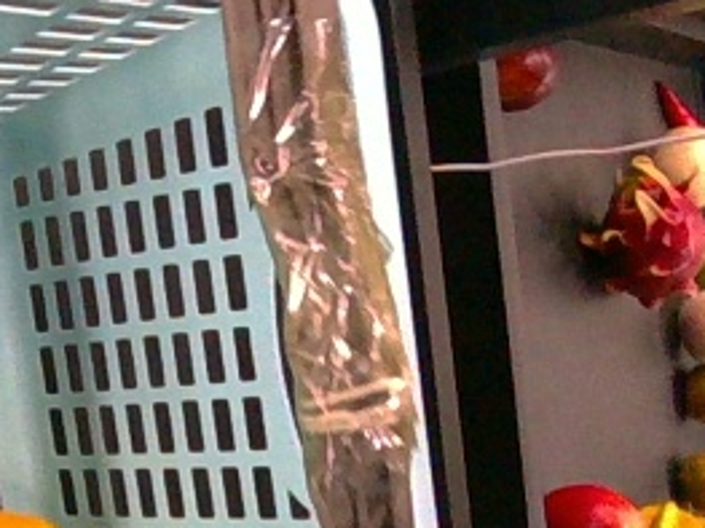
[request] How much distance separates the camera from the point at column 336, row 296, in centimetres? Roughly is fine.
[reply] 14 cm.
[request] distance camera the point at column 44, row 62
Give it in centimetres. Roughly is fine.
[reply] 39 cm.
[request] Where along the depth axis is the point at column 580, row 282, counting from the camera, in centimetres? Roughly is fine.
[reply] 104 cm.
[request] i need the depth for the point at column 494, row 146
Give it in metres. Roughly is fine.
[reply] 0.78 m.
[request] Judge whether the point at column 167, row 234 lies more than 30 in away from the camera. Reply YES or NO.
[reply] NO.
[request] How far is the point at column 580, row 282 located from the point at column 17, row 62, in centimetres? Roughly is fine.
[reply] 75 cm.
